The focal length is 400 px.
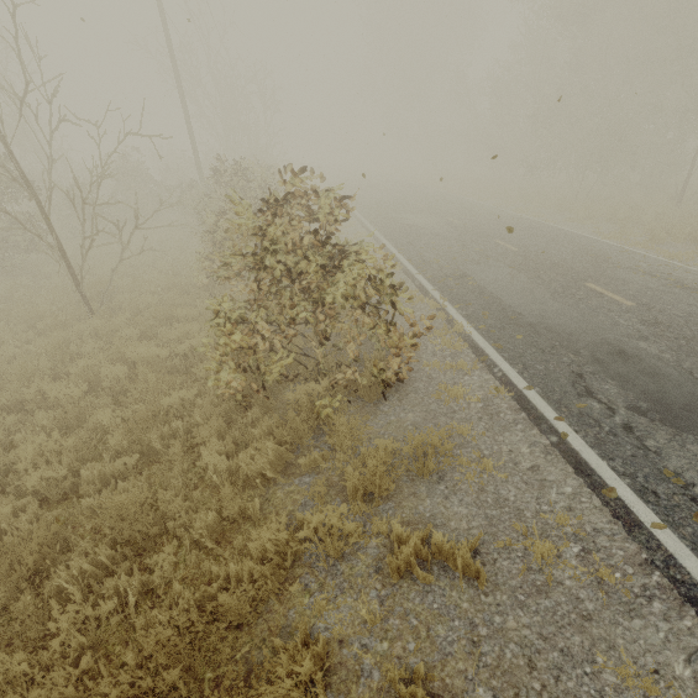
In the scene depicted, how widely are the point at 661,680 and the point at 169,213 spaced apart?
26021mm

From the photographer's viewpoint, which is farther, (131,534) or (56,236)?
(56,236)

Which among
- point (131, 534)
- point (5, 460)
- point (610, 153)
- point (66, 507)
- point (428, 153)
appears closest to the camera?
point (131, 534)

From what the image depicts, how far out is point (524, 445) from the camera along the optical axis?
16.9 ft

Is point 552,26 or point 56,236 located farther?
point 552,26

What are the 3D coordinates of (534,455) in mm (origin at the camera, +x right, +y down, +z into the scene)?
(2386, 1368, 4969)

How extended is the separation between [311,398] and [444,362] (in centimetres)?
277

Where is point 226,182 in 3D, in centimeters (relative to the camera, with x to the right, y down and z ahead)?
(-405, -554, 1348)

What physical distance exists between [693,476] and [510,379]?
2572 mm

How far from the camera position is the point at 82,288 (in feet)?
30.3

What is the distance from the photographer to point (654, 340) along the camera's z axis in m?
6.92

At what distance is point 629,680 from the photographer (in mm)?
2811

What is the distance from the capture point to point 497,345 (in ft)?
24.0

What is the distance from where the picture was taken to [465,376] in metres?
6.76

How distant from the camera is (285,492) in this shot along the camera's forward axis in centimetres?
486

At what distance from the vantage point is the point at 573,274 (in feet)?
33.7

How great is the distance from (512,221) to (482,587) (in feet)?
54.6

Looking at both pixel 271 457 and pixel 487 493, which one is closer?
pixel 487 493

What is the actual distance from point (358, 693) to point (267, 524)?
5.85 feet

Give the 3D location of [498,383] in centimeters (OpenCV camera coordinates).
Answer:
(247, 58, 643)

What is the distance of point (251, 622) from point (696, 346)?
7.93 metres

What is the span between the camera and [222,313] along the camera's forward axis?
5348 millimetres

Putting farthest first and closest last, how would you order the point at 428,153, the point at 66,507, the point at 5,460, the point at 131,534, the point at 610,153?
the point at 428,153 > the point at 610,153 > the point at 5,460 > the point at 66,507 > the point at 131,534
